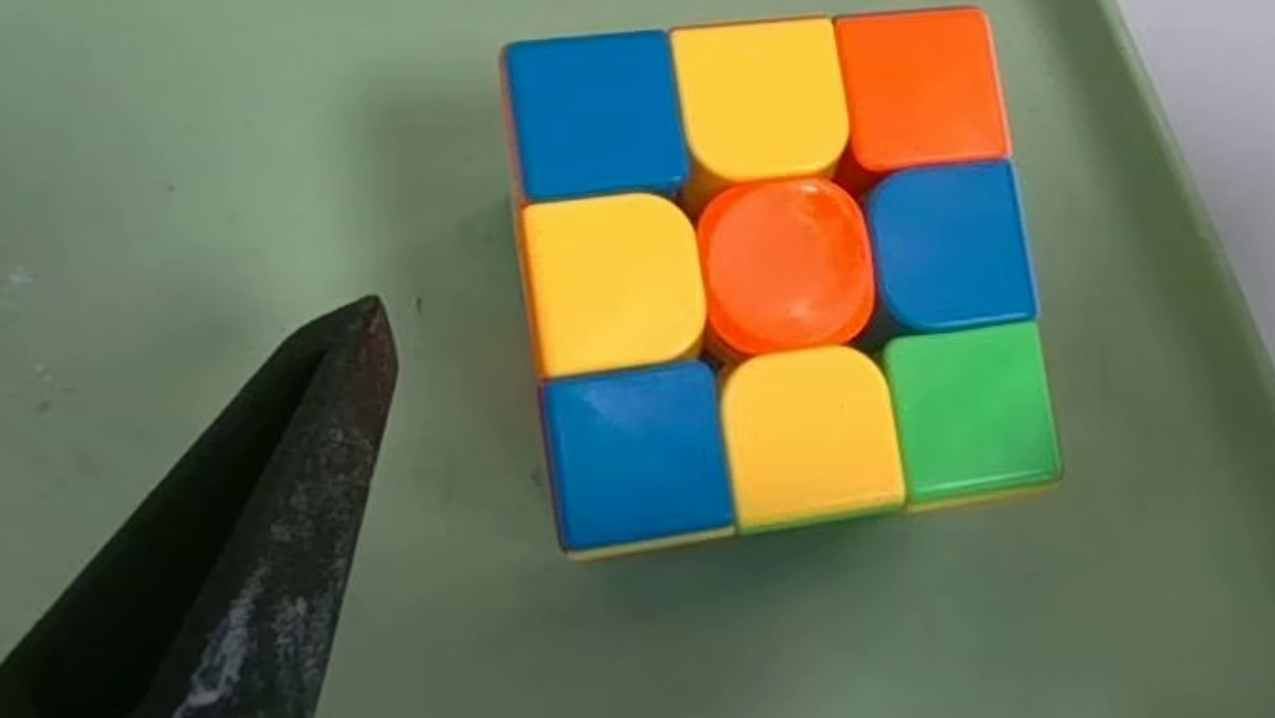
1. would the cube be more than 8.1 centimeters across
no
